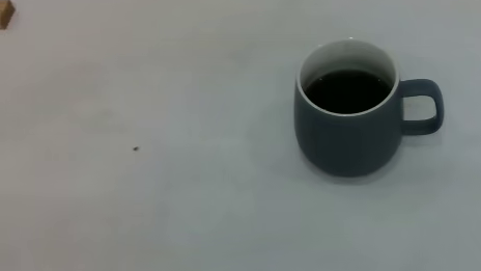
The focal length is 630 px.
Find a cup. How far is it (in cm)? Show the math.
Position in the image: (346, 75)
Edges: (322, 46), (393, 154)
Apparent size = √((393 − 322)² + (154 − 46)²) = 129 px
True size ≈ 11.1 cm
Distance from the camera = focal length × true size ÷ apparent size = 630 × 11.1 ÷ 129 = 54.2 cm
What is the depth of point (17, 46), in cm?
64.9
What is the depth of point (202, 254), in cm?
53.4
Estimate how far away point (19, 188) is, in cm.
56.8
